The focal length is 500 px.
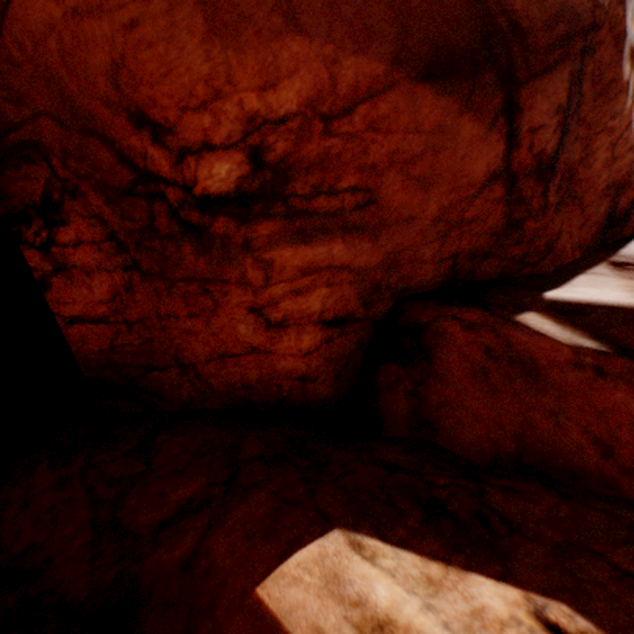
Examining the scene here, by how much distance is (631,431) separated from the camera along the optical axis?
5610 millimetres

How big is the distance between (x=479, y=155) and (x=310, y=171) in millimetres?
2188

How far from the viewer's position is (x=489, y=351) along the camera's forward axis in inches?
239

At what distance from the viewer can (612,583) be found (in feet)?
15.0

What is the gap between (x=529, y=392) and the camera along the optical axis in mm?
5891

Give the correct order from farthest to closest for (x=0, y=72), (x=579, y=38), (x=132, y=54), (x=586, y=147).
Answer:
(x=586, y=147) > (x=579, y=38) > (x=0, y=72) > (x=132, y=54)

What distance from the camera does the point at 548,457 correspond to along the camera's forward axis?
5.71m

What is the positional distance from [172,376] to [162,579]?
9.66 feet

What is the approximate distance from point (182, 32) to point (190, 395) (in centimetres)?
457

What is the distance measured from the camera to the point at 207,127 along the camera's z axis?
4940mm

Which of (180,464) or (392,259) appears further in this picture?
(392,259)

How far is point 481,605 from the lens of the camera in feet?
14.0

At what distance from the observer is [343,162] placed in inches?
207

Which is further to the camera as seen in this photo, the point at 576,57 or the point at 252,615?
the point at 576,57

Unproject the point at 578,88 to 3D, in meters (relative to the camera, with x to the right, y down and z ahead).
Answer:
(3.14, -2.83, 6.51)

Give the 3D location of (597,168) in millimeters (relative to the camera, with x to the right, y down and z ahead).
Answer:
(4002, -2203, 7863)

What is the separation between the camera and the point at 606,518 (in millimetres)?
5082

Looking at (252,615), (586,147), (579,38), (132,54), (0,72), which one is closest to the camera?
(252,615)

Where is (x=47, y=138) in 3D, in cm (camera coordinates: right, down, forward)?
(-317, -210, 538)

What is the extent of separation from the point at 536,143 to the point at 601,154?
6.44ft

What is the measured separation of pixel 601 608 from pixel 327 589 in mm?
2112

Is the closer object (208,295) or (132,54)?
(132,54)

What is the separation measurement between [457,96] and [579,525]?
436 cm
